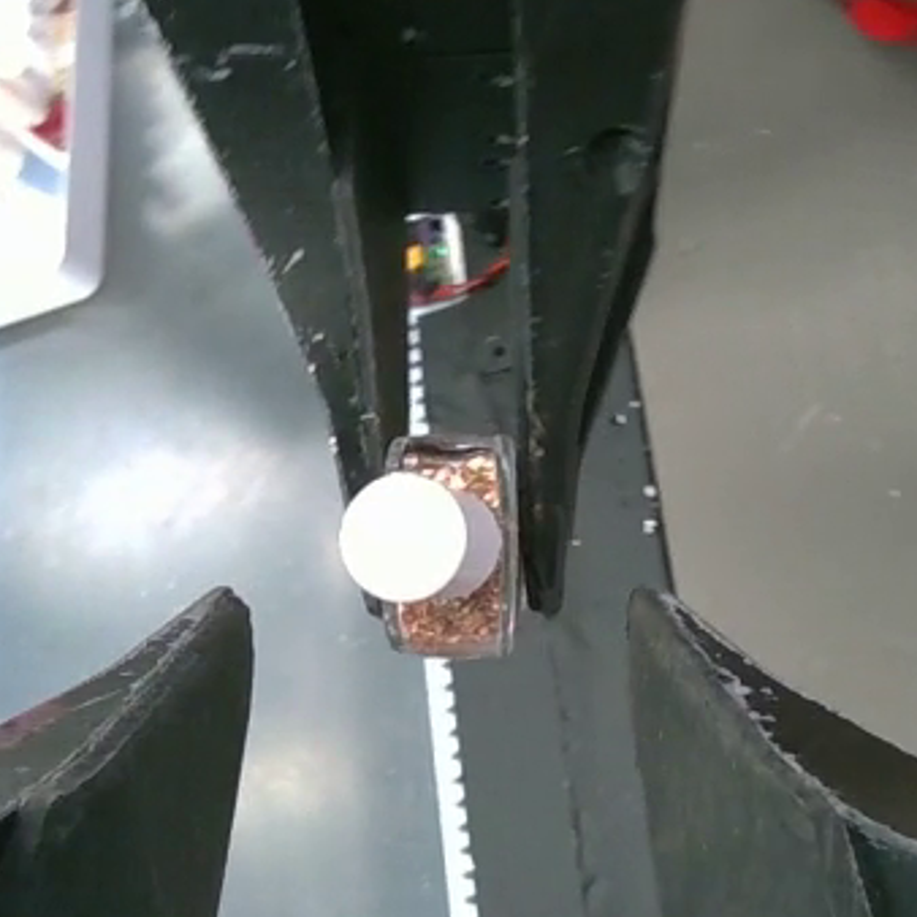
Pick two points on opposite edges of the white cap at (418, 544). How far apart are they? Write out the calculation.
Physical size ~ 1.5 cm
Edges: (396, 600), (441, 486)
Size in pixels = sqrt((441 - 396)**2 + (600 - 486)**2) = 123 px
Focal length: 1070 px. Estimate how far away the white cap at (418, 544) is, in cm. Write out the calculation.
Distance from the camera = focal length * physical size / size in pixels = 1070 * 1.5 / 123 = 13.0 cm
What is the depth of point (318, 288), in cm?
15.6
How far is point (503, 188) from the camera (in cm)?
19.3
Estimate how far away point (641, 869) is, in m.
0.462
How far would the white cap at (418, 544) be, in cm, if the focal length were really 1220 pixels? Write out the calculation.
Distance from the camera = focal length * physical size / size in pixels = 1220 * 1.5 / 123 = 14.9 cm
